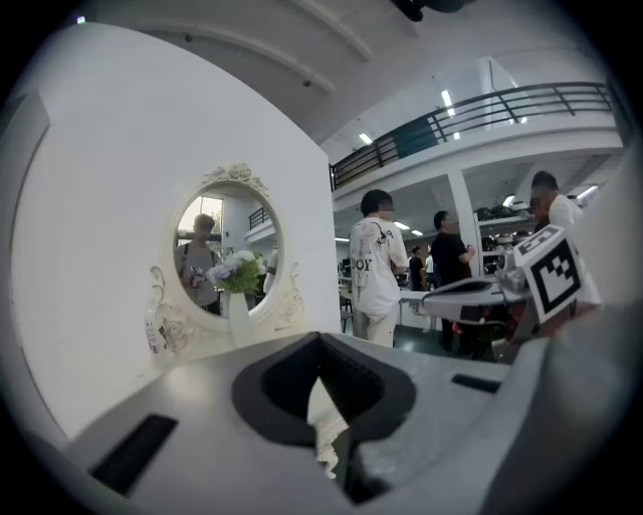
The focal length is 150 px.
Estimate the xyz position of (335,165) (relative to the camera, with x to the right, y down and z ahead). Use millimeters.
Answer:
(382, -2546, 3806)

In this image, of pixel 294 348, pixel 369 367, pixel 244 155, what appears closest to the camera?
pixel 369 367

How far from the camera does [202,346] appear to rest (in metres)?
0.433

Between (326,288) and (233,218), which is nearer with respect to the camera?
(233,218)

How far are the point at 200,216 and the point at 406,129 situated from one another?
408.9 cm

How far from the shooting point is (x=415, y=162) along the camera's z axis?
2.259 m

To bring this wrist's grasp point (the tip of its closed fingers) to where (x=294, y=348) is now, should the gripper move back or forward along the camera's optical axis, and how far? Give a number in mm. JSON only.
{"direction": "back", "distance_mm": 29}

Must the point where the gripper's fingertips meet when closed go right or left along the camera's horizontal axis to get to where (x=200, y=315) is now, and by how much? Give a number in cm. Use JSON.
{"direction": "left", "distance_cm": 44.1}

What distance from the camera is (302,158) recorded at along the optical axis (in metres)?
0.926

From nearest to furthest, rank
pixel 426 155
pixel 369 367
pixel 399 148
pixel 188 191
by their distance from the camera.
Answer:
1. pixel 369 367
2. pixel 188 191
3. pixel 426 155
4. pixel 399 148

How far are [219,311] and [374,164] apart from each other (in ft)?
12.715

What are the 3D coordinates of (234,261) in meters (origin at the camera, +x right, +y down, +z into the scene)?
(-0.284, 0.011, 0.459)

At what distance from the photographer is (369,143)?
316.3cm

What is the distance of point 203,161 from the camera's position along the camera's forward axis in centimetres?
47.0

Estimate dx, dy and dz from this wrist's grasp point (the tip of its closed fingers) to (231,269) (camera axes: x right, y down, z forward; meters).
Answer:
(-0.299, -0.016, 0.341)

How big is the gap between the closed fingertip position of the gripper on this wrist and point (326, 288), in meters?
0.860

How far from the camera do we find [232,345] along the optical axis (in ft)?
1.678

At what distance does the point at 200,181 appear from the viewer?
18.31 inches

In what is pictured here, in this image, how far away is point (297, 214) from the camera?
841mm

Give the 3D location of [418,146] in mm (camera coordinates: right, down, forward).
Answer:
(1959, -2246, 2345)

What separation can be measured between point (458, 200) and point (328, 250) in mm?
2463

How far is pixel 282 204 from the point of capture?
0.762 m

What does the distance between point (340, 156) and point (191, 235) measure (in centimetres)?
422.0

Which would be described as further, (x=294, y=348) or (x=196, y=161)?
(x=196, y=161)

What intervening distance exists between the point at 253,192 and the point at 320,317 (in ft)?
2.543

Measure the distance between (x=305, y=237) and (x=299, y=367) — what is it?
0.821 m

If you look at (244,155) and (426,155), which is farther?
(426,155)
